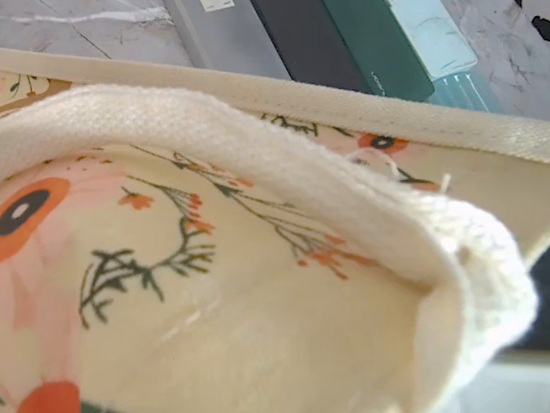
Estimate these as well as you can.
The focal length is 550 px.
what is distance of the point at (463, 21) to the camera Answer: 27.0 in
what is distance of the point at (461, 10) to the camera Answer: 27.2 in
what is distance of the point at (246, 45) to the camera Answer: 20.1 in
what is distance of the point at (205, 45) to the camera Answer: 19.4 in
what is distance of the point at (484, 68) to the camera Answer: 26.5 in
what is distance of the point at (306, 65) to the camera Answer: 20.9 in
